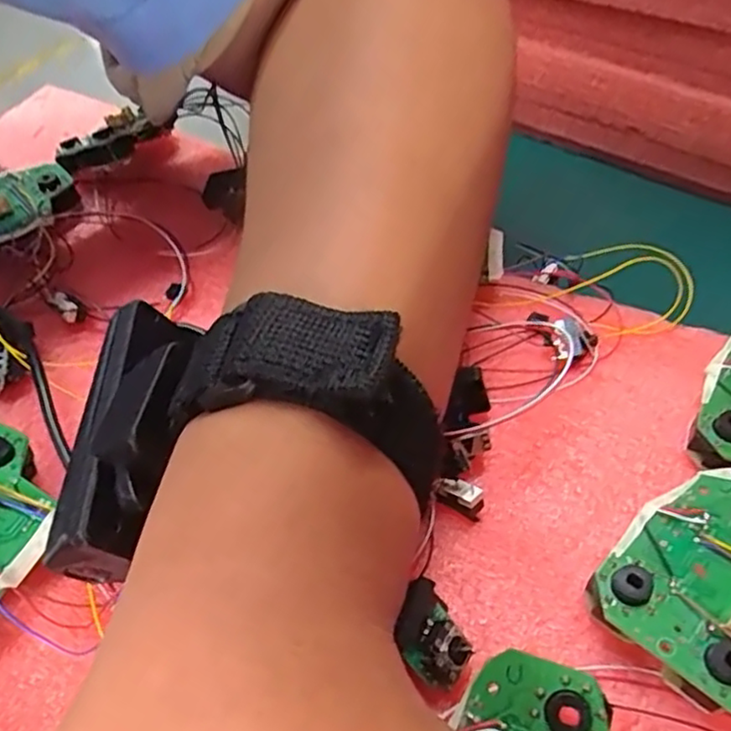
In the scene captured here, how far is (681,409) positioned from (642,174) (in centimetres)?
21.2

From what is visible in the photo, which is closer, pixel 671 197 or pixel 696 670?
pixel 696 670

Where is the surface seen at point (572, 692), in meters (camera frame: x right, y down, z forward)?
(0.044, 0.069, 0.132)

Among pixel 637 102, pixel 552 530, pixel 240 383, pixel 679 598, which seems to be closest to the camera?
pixel 240 383

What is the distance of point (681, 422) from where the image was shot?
0.20 m

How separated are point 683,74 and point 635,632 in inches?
10.50

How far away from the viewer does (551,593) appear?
0.539 feet

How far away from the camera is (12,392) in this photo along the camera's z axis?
22.3 cm

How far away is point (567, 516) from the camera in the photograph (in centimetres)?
17.8

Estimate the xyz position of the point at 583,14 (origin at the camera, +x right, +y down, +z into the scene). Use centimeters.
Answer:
(10.3, -16.3, 33.6)

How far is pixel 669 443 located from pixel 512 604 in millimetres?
69

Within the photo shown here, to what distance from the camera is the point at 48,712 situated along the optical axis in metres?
0.15

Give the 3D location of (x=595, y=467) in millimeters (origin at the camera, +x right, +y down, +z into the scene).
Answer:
(66, 30, 188)

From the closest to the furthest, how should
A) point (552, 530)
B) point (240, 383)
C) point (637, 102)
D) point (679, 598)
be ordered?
1. point (240, 383)
2. point (679, 598)
3. point (552, 530)
4. point (637, 102)

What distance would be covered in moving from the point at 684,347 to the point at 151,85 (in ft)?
0.67

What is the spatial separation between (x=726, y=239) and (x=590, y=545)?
0.27m

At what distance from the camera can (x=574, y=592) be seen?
0.533 ft

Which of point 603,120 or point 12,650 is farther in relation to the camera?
point 603,120

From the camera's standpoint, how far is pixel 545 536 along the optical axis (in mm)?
175

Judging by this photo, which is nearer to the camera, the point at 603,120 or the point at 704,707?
the point at 704,707

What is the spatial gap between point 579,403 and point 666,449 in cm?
2.8

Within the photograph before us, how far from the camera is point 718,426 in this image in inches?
7.00

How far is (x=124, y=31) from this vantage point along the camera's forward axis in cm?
22.4
